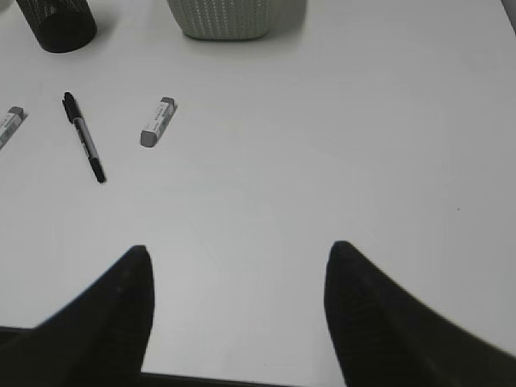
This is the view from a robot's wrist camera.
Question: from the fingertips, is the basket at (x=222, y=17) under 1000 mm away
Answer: yes

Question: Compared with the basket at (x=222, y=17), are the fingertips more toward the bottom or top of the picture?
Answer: bottom

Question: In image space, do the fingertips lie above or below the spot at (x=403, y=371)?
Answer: above

